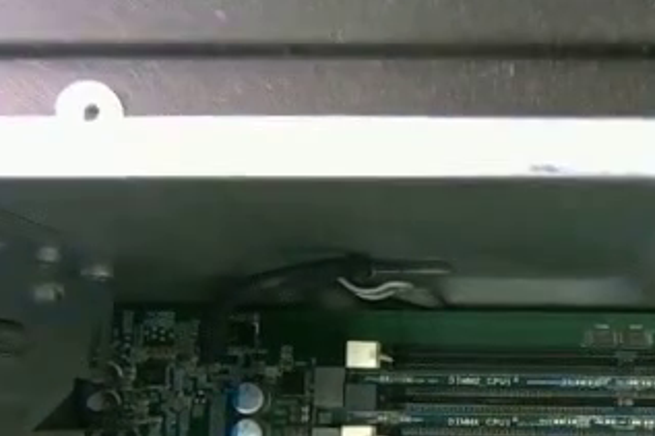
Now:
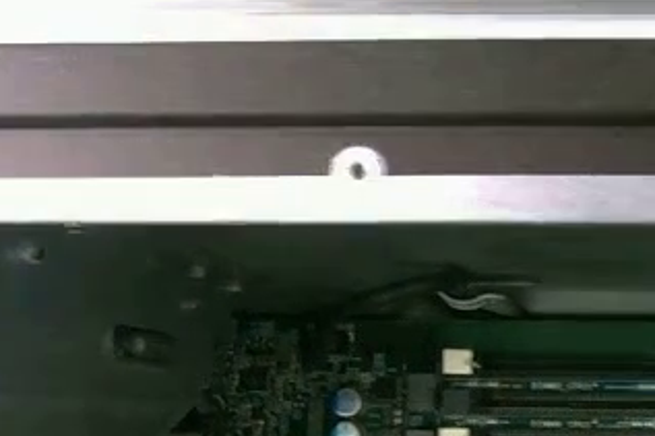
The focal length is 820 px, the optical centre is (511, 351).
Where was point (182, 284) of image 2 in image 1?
[30, 267]
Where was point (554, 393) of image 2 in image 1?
[472, 389]
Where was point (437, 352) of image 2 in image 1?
[342, 344]
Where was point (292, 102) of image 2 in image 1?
[11, 27]
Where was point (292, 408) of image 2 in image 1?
[192, 404]
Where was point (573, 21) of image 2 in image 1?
out of view
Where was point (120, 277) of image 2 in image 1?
out of view
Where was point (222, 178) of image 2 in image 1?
out of view
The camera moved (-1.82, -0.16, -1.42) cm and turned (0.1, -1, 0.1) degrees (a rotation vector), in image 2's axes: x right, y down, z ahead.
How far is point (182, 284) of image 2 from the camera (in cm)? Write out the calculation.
Match in image 1: (30, 267)
Lens distortion: small
Corrected for the turn = (30, 267) rotated by (-0.1, 1, -0.1) degrees = (49, 270)
Disparity in x = 49 - 182 = -133 px
Pixels from centre = 49 - 511 = -462 px
Depth = (focal length × move right - pixels from centre × move ahead) / disparity = (820 × (-1.82) - (-462) × (-1.42)) / (-133) = (-1492.4 - 656.04) / (-133) = -2148.44 / (-133) = 16.2 cm
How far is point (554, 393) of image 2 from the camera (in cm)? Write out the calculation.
Match in image 1: (472, 389)
Lens distortion: small
Corrected for the turn = (472, 389) rotated by (-0.1, 1, -0.1) degrees = (486, 390)
Disparity in x = 486 - 554 = -68 px
Pixels from centre = 486 - 511 = -25 px
Depth = (focal length × move right - pixels from centre × move ahead) / disparity = (820 × (-1.82) - (-25) × (-1.42)) / (-68) = (-1492.4 - 35.5) / (-68) = -1527.9 / (-68) = 22.5 cm
